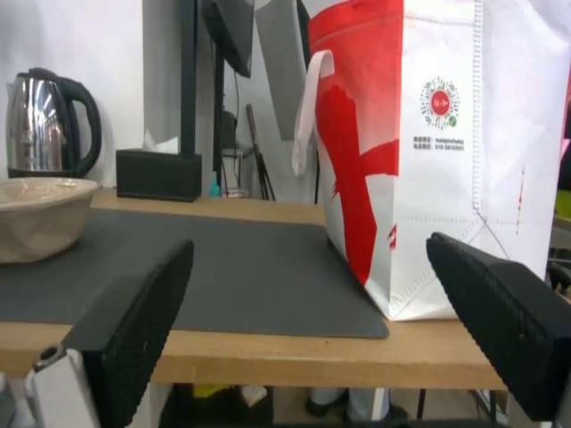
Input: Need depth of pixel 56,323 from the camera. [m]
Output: Around 0.269 m
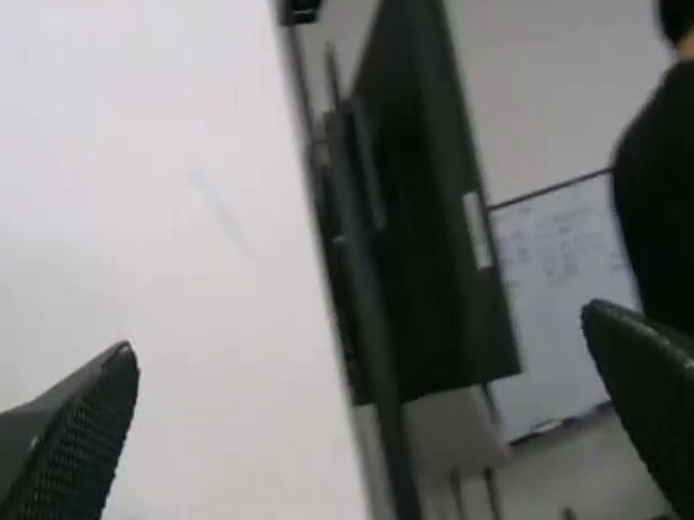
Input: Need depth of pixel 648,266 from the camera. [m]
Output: Around 1.150 m
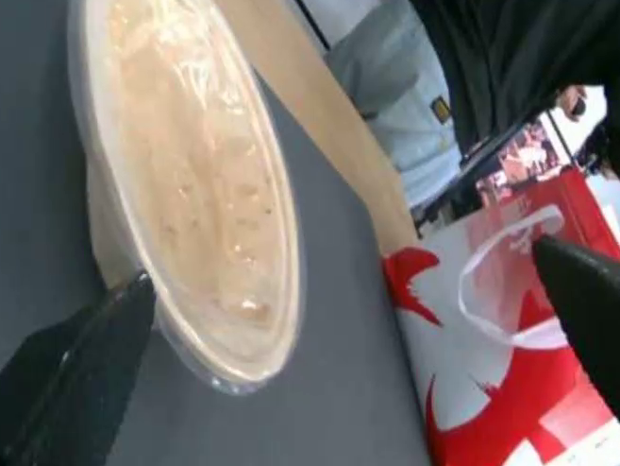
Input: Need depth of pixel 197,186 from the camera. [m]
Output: Around 0.289 m
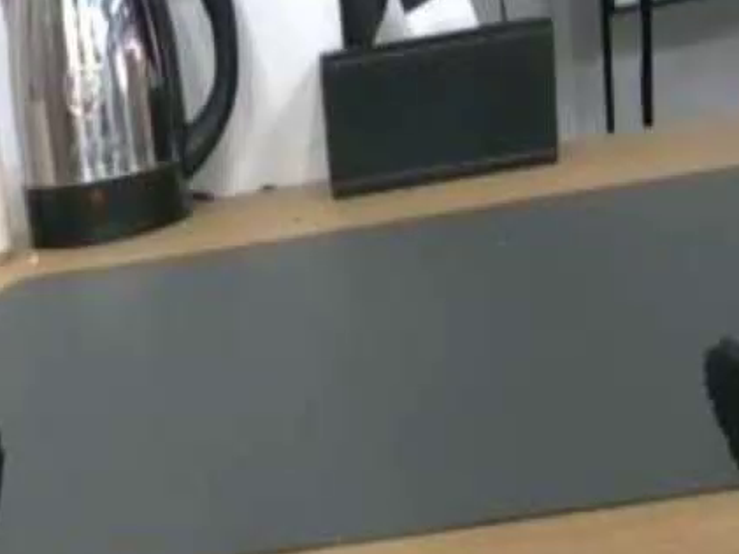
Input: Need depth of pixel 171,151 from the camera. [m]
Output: Around 0.755 m
